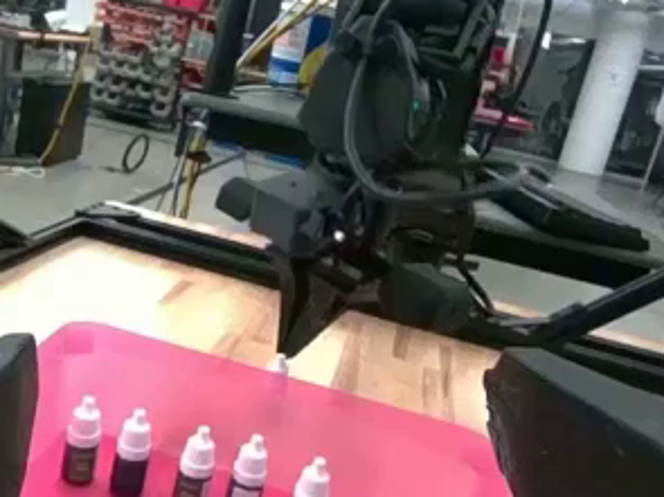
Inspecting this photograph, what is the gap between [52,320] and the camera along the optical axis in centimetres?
64.2

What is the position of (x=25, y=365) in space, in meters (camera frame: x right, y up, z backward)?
(-0.042, -0.016, -0.094)

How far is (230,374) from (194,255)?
48.2cm

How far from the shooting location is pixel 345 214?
1.450 ft

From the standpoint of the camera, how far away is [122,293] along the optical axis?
2.453 ft

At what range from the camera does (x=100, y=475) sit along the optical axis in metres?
0.423

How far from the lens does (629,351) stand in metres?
0.951

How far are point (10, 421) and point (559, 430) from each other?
69mm

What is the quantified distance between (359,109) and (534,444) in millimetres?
323

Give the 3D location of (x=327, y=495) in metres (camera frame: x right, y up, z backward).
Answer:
(-0.004, -0.141, -0.422)

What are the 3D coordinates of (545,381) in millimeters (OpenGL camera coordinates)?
(27, -17, -100)

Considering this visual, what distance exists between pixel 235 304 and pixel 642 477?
2.374ft

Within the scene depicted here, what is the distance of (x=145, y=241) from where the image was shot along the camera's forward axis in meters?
0.920

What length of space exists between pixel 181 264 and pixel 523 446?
2.671 ft

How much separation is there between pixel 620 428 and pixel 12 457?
0.240 ft

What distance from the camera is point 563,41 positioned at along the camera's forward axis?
485.2cm

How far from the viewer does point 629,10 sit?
4.796 m

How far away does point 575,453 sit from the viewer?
0.311 ft
